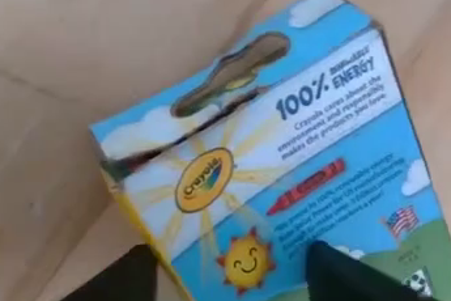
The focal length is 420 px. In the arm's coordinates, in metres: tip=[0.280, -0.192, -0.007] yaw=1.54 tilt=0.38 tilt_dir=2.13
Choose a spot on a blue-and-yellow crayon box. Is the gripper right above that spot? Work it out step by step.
Blue-and-yellow crayon box: pixel (263, 160)
Where the gripper would land: (234, 265)
Offset right in the picture ≈ -0.002 m
Offset up in the picture ≈ 0.029 m
Picture right, in the arm's axes = (cos(yaw), sin(yaw)) = (cos(1.54), sin(1.54)) = (0.031, 1.000)
Picture up, in the arm's axes = (-sin(yaw), cos(yaw)) = (-1.000, 0.031)
Move = offset right × picture right + offset up × picture up = -0.002 × (0.031, 1.000) + 0.029 × (-1.000, 0.031) = (-0.029, -0.001) m
Target = tip + move = (0.280, -0.192) + (-0.029, -0.001) = (0.251, -0.193) m
Distance to move = √((-0.029)² + (-0.001)²) = 0.029 m
Lined up (within 0.02 m)? 0.029 ≥ 0.02, so no
